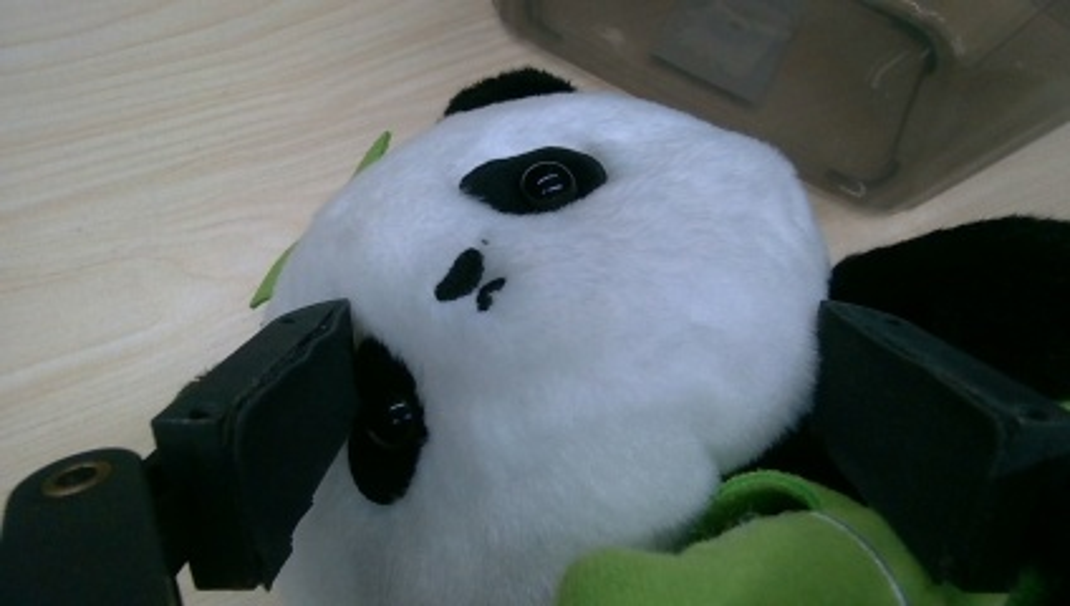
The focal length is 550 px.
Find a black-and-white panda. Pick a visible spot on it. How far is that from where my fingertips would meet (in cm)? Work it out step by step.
Where the fingertips would meet: pixel (584, 334), depth ~ 11.2 cm
Black-and-white panda: pixel (569, 367), depth ~ 7.3 cm
Forward = object depth - fingertip depth = 7.3 - 11.2 = -3.9 cm
Right of the fingertips ~ -0.6 cm
Down from the fingertips ~ 0.2 cm
Straight-line distance = sqrt(forward**2 + right**2 + down**2) = sqrt((-3.9)**2 + (-0.6)**2 + 0.2**2) = 4.0 cm
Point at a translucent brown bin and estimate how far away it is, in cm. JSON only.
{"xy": [808, 89], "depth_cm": 23.9}
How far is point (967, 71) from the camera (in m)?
0.249
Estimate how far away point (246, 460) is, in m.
0.062
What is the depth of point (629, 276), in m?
0.078
